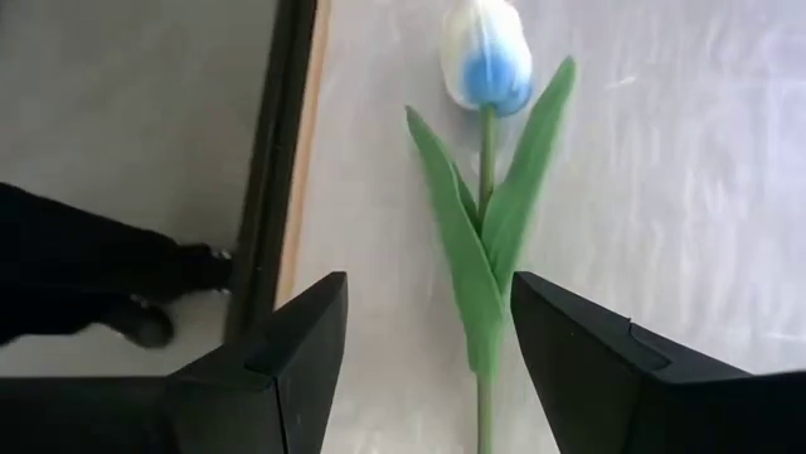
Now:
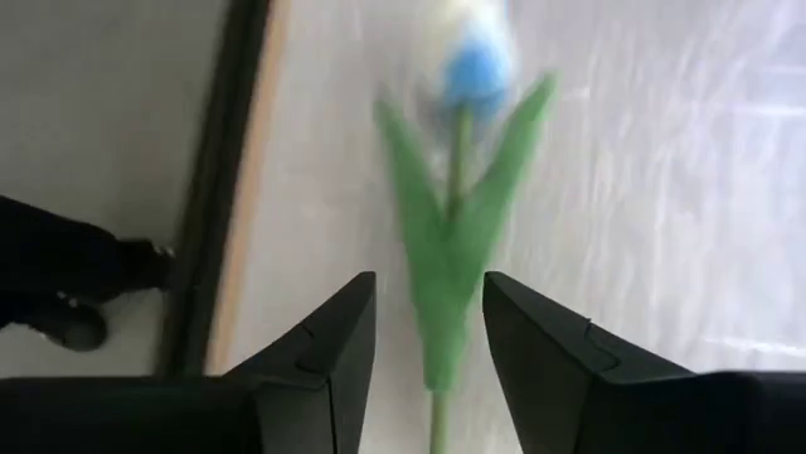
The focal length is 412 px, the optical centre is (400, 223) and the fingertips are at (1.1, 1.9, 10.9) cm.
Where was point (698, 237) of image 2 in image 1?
[730, 206]
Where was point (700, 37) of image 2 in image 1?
[728, 11]
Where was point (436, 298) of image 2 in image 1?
[473, 286]
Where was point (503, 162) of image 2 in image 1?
[531, 151]
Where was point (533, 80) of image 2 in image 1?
[559, 67]
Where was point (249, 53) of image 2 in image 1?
[298, 62]
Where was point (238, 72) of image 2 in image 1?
[289, 80]
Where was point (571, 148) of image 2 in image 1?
[597, 128]
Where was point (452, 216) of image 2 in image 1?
[483, 209]
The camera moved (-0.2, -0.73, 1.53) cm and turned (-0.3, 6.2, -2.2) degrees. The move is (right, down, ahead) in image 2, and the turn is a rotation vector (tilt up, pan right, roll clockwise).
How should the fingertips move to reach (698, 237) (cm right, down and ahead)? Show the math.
Same point in image 1: (730, 206)
Lens distortion: small
With the camera's turn undone = (730, 206) rotated by (0.3, -6.2, 2.2) degrees = (663, 216)
Parallax in x = 663 - 698 = -35 px
Pixels from centre = 663 - 400 = 263 px
Depth = (focal length * move right - pixels from centre * move ahead) / parallax = (412 * (-0.2) - 263 * 1.53) / (-35) = (-82.4 - 402.39) / (-35) = -484.79 / (-35) = 13.9 cm
Right of the camera = (x - centre x) * depth / focal length = (698 - 400) * 13.9 / 412 = 10.1 cm
Down from the camera = (y - centre y) * depth / focal length = (237 - 223) * 13.9 / 412 = 0.5 cm
From the fingertips = (right, down, depth) - fingertips = (10.1, 0.5, 13.9) - (1.1, 1.9, 10.9) = (9.0, -1.4, 3.0) cm
Would closing now pinch that exact spot? no
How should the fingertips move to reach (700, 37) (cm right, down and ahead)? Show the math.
Same point in image 1: (728, 11)
Lens distortion: small
With the camera's turn undone = (728, 11) rotated by (0.3, -6.2, 2.2) degrees = (668, 35)
Parallax in x = 668 - 700 = -32 px
Pixels from centre = 668 - 400 = 268 px
Depth = (focal length * move right - pixels from centre * move ahead) / parallax = (412 * (-0.2) - 268 * 1.53) / (-32) = (-82.4 - 410.04) / (-32) = -492.44 / (-32) = 15.4 cm
Right of the camera: about 11.4 cm
Down from the camera: about -7.1 cm
From the fingertips = (right, down, depth) - fingertips = (11.4, -7.1, 15.4) - (1.1, 1.9, 10.9) = (10.3, -9.0, 4.5) cm
Would closing now pinch that exact spot? no
